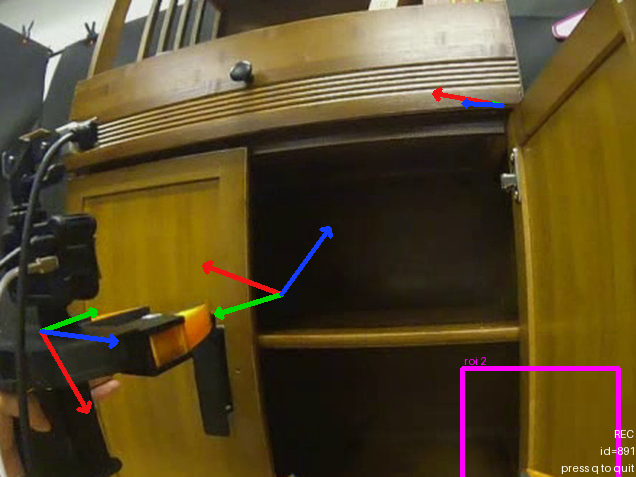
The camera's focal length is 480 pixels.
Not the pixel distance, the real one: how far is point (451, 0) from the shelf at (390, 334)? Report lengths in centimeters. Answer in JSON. {"value_cm": 56.5}
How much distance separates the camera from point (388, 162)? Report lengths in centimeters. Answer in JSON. {"value_cm": 60.0}
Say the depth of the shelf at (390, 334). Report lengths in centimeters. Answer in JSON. {"value_cm": 43.4}
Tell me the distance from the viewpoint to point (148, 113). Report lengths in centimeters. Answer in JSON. {"value_cm": 54.0}
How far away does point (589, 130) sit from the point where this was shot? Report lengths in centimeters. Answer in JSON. {"value_cm": 22.0}
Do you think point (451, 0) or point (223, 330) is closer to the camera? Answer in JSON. {"value": "point (223, 330)"}
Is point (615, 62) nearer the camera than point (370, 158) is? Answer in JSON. {"value": true}
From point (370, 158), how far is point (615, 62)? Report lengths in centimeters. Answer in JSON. {"value_cm": 40.8}
